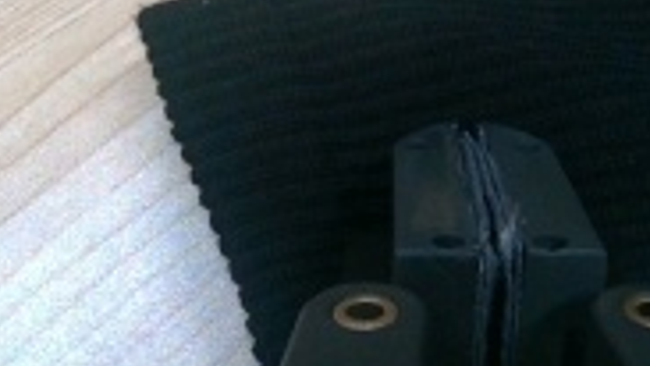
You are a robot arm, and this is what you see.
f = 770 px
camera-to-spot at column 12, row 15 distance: 14.2 cm
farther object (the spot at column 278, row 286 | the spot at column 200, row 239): the spot at column 200, row 239
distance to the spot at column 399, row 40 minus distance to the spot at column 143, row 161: -2.5 cm
